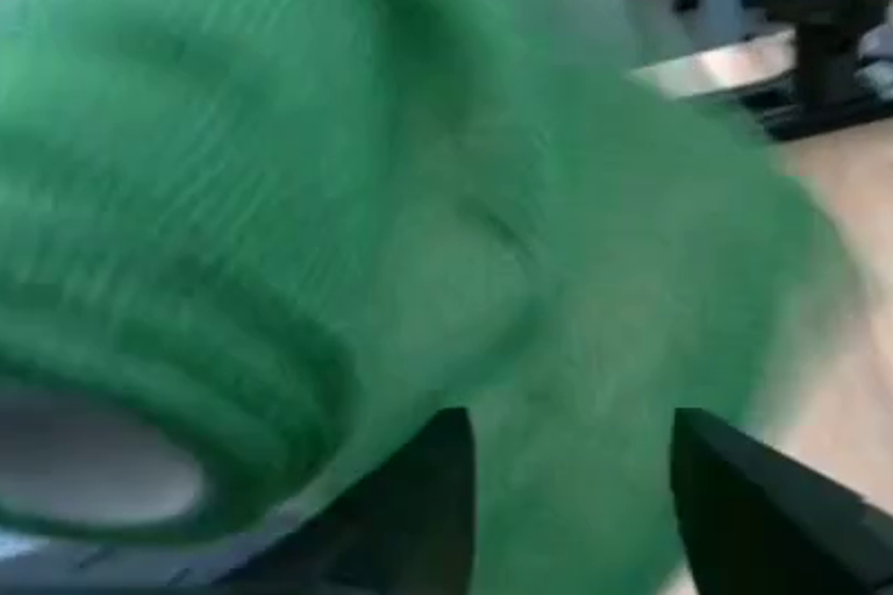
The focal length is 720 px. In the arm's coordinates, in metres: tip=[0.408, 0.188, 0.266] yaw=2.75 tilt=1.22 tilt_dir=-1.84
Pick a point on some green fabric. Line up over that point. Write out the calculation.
Green fabric: pixel (205, 85)
Where the gripper would land: below the picture
Offset right in the picture ≈ -0.023 m
Offset up in the picture ≈ 0.003 m
Picture right, in the arm's axes = (cos(yaw), sin(yaw)) = (cos(2.75), sin(2.75)) = (-0.924, 0.382)
Picture up, in the arm's axes = (-sin(yaw), cos(yaw)) = (-0.382, -0.924)
Move = offset right · picture right + offset up · picture up = -0.023 · (-0.924, 0.382) + 0.003 · (-0.382, -0.924) = (0.020, -0.012) m
Goal = tip + move = (0.408, 0.188) + (0.020, -0.012) = (0.428, 0.176) m
Distance to move = √(0.020² + (-0.012)²) = 0.023 m
Lined up before the move (within 0.02 m)? 0.023 ≥ 0.02, so no
